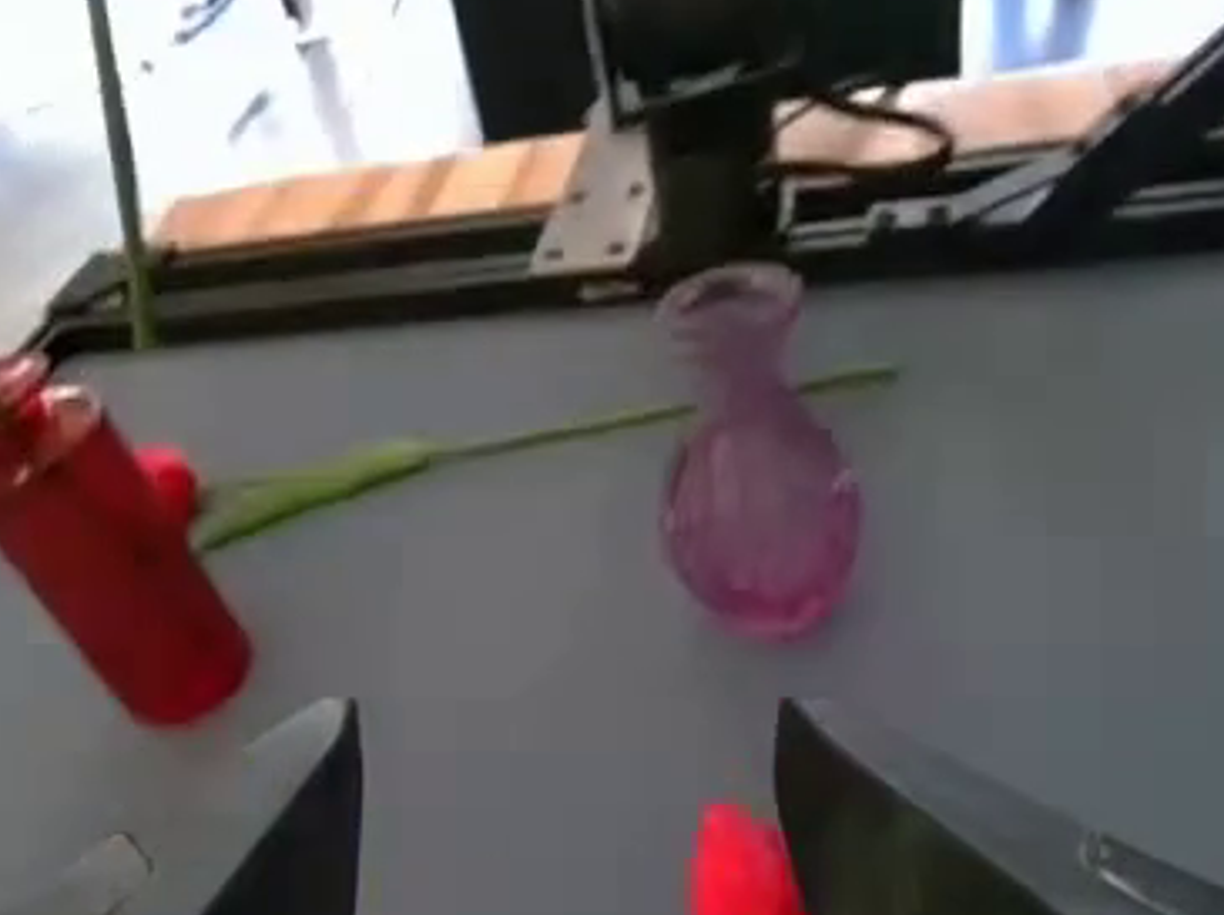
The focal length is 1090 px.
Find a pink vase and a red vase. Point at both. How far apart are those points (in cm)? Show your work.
Pink vase: pixel (759, 517), depth: about 30.6 cm
Red vase: pixel (48, 484), depth: about 31.9 cm
Difference across the image: about 20.6 cm
Depth difference = 31.9 - 30.6 = 1.3 cm
Distance = sqrt(difference across the image^2 + depth difference^2) = sqrt(20.6^2 + 1.3^2) = 20.6 cm
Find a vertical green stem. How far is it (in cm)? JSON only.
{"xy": [139, 316], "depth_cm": 58.4}
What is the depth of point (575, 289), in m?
0.497
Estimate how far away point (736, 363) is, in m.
0.283
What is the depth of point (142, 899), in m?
0.065
